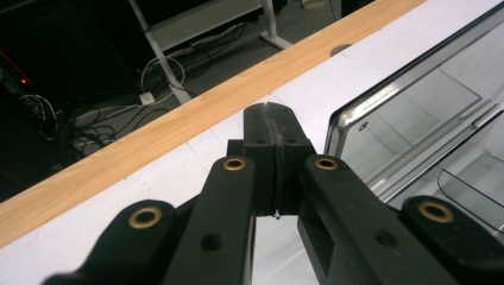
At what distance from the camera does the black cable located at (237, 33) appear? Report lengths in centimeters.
193.1 centimetres
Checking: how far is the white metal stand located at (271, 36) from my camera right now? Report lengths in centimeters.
167.8 centimetres
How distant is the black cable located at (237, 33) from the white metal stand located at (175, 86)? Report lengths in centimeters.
70.9 centimetres
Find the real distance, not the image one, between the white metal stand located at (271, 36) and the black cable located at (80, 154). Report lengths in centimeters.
133.9 centimetres
